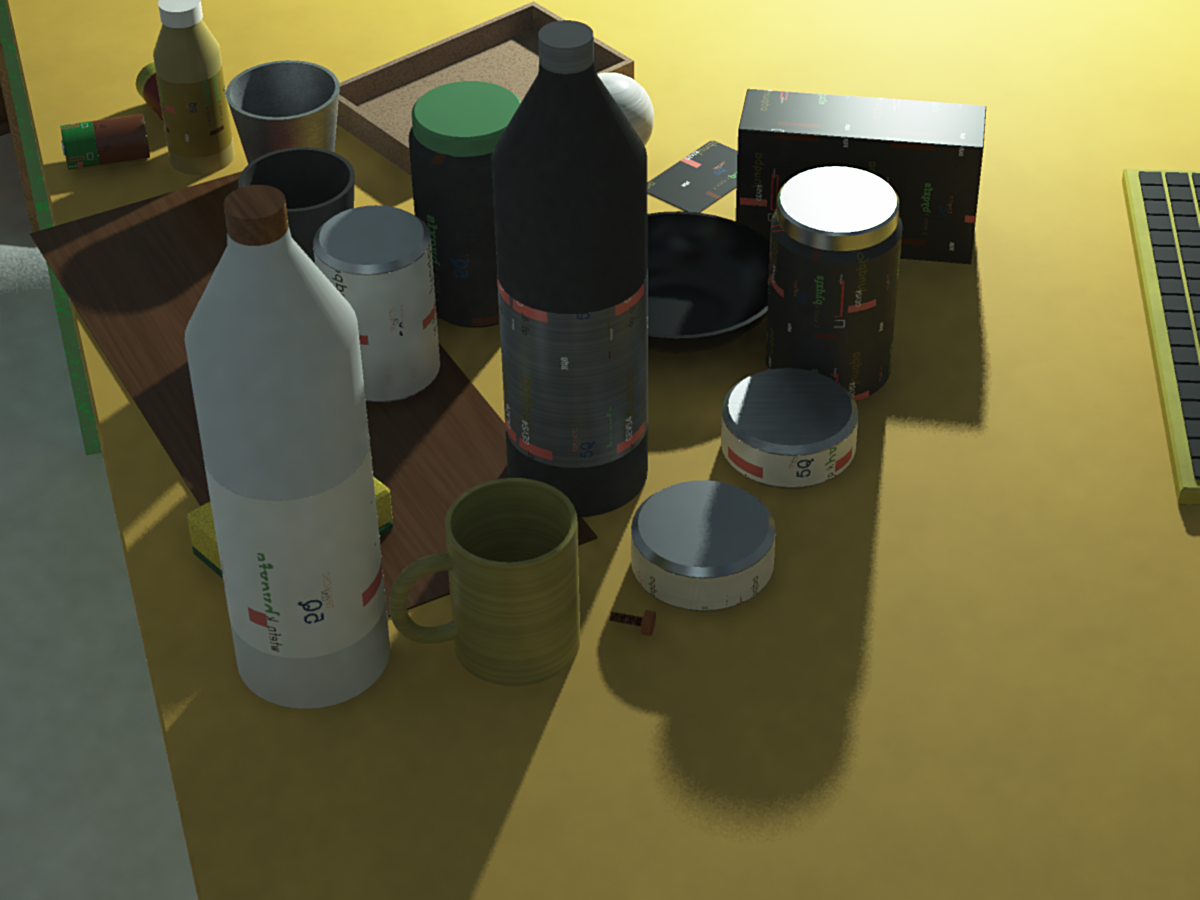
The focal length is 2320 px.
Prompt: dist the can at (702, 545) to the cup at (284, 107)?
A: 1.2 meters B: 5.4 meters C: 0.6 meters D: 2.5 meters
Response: C

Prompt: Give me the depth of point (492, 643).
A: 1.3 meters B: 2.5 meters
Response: A

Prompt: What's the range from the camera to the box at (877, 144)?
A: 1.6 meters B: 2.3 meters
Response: A

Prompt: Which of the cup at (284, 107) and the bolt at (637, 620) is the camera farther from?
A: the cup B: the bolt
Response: A

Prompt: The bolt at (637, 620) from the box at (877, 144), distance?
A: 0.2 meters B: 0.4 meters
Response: B

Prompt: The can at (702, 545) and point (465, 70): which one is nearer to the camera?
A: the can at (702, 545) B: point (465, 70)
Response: A

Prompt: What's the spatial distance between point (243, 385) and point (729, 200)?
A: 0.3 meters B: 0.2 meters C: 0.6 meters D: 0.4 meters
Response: C

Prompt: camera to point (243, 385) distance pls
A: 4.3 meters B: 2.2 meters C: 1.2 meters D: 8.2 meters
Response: C

